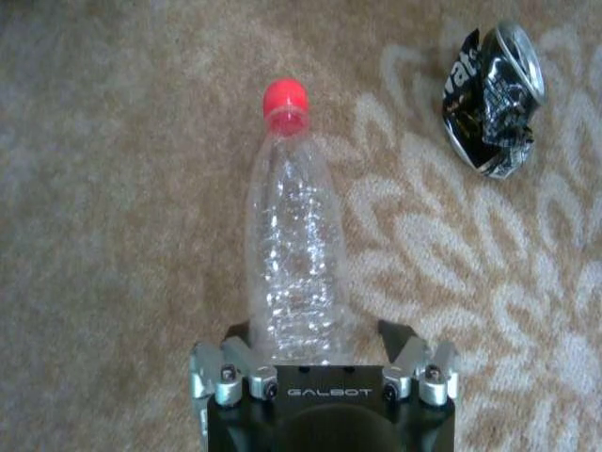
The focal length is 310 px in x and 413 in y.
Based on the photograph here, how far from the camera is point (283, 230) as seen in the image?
19.4 cm

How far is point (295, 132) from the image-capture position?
21.0 centimetres

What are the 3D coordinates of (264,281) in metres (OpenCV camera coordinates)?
(-0.026, 0.024, 0.190)

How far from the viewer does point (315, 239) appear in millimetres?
195

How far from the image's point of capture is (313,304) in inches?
7.35

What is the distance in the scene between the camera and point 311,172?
0.202m

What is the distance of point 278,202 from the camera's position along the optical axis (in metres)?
0.196

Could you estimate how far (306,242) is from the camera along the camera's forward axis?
0.633 ft

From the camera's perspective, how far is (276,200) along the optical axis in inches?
7.75

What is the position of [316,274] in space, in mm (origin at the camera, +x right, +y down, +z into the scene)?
(7, 21, 190)

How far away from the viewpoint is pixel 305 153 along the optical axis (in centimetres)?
20.4

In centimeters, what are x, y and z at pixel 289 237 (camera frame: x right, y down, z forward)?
(-1.0, 0.4, 19.3)
